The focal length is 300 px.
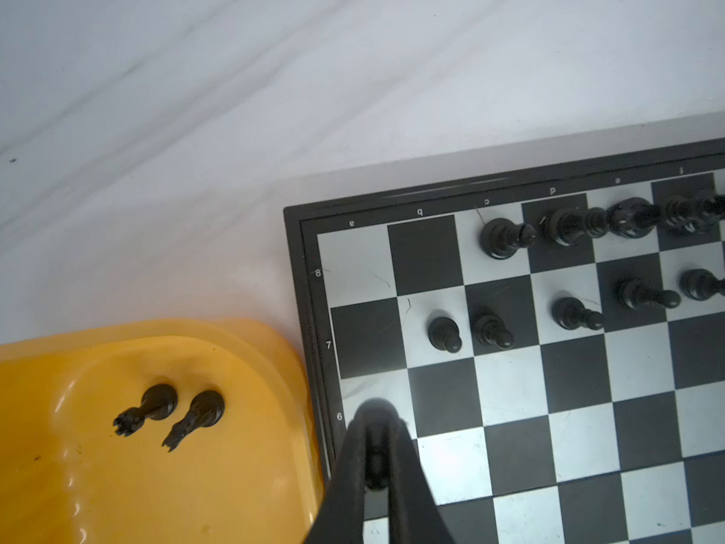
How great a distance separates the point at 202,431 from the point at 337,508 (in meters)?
0.15

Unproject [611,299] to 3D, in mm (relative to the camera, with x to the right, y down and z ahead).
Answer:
(133, 14, 156)

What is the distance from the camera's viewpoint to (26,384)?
15.9cm

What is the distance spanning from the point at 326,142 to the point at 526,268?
12.8cm

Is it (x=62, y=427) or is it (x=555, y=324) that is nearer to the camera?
(x=555, y=324)

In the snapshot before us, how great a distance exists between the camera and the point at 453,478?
6.39 inches

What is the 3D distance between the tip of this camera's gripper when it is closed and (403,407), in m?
0.07

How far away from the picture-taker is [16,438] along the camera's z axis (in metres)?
0.16

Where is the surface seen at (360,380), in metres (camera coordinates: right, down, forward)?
(-0.001, 0.052, 0.160)

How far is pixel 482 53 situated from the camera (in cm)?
17.2

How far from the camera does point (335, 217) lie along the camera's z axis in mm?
157

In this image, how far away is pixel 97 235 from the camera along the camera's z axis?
0.18 metres

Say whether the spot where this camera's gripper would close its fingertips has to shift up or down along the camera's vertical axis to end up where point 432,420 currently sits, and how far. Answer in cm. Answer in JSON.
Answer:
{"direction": "down", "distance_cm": 2.5}

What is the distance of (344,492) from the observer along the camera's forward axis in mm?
67

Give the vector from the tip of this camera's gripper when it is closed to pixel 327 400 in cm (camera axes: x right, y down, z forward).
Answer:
(-2.2, 1.3, 6.5)

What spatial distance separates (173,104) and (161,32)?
0.125ft

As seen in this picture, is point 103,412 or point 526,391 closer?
point 526,391

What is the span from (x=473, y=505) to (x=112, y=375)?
209 millimetres

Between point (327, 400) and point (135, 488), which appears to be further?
point (135, 488)

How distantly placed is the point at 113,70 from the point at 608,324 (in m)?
0.30

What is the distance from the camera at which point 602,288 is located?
0.512ft

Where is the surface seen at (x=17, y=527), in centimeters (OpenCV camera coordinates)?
(-16.7, 11.6, 16.1)

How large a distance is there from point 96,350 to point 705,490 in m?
0.34

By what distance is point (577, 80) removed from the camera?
0.17m

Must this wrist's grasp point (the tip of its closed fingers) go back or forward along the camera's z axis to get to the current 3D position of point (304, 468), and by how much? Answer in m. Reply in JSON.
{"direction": "forward", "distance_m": 0.019}
